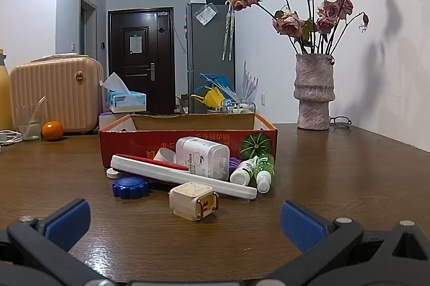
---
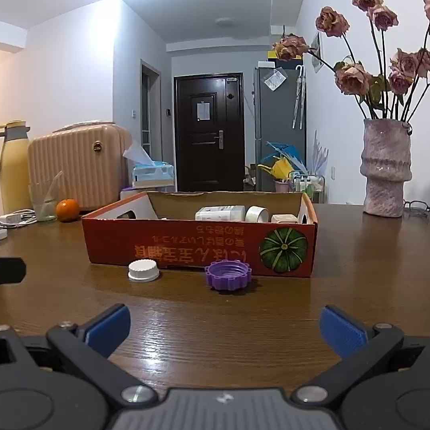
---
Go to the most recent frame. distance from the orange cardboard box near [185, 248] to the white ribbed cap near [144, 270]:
6 centimetres
